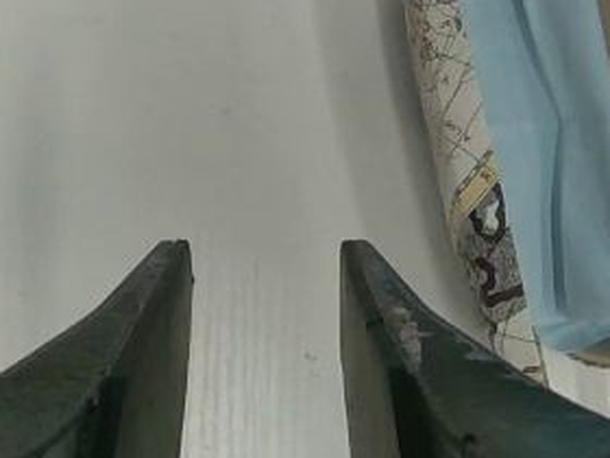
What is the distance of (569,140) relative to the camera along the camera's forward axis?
0.276 m

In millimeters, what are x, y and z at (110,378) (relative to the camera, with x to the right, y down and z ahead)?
(-20, 15, 88)

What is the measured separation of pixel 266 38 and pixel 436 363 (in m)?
0.193

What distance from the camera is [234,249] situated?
0.263 meters

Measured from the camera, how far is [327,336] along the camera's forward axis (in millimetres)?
274

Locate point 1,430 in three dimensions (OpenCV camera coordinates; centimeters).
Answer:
(-2.6, 1.7, 7.2)

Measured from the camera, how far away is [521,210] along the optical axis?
0.279m

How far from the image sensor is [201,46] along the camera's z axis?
0.260 m

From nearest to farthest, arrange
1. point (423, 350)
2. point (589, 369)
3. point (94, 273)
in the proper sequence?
1. point (423, 350)
2. point (94, 273)
3. point (589, 369)

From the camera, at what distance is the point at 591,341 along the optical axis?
0.289 meters

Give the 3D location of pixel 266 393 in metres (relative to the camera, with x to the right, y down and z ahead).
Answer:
(-0.012, 0.050, 0.266)

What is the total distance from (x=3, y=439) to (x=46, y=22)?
0.196m

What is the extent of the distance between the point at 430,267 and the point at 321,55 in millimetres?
79

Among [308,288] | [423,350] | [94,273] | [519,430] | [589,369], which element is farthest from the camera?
[589,369]

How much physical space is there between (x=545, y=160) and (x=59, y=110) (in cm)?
15.4

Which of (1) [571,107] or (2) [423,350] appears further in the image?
(1) [571,107]

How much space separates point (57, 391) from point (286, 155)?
0.191 meters

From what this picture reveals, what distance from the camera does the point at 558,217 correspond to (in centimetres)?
27.7

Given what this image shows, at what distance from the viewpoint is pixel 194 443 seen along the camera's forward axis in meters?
0.257

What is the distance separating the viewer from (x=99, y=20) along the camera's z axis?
0.248 metres

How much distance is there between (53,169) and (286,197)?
7.2 centimetres

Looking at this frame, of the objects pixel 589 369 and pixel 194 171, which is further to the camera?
pixel 589 369

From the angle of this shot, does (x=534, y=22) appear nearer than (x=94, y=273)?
No
